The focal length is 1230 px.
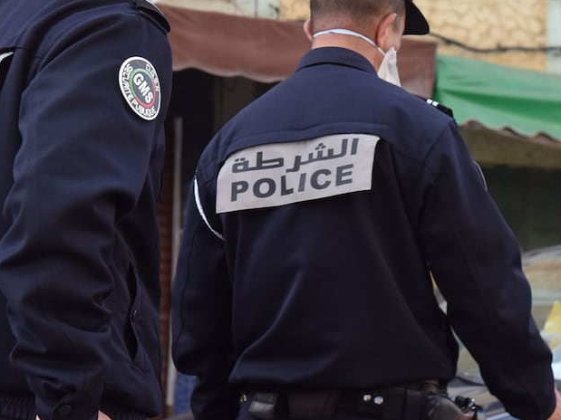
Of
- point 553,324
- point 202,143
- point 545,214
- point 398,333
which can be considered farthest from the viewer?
point 545,214

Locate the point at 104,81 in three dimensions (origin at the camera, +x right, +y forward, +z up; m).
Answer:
(-0.27, 1.91, 0.20)

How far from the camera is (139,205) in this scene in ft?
6.68

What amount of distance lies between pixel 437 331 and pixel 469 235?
23 centimetres

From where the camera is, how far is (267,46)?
26.2ft

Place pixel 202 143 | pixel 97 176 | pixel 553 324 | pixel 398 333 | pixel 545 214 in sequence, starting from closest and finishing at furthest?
pixel 97 176, pixel 398 333, pixel 553 324, pixel 202 143, pixel 545 214

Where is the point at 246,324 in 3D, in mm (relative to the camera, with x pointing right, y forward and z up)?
(-69, 2573, -238)

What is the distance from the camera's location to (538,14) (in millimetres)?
11080

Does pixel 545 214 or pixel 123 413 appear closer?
pixel 123 413

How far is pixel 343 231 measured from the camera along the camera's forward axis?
97.7 inches

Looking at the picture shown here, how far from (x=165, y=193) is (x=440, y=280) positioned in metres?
7.23

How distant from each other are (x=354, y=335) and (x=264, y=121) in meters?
0.54

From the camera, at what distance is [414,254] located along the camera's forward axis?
8.18 feet

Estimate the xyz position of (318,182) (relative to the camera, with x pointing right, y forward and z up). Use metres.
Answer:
(0.08, 2.51, 0.06)

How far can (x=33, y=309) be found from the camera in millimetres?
1758

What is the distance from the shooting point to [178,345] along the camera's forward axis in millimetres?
2724

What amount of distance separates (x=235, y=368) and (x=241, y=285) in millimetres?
173

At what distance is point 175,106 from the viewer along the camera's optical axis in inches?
376

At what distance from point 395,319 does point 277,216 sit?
0.33m

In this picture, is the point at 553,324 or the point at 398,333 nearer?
the point at 398,333

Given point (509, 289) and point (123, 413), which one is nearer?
point (123, 413)

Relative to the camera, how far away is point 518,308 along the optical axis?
245 centimetres

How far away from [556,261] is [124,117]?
7.87 ft
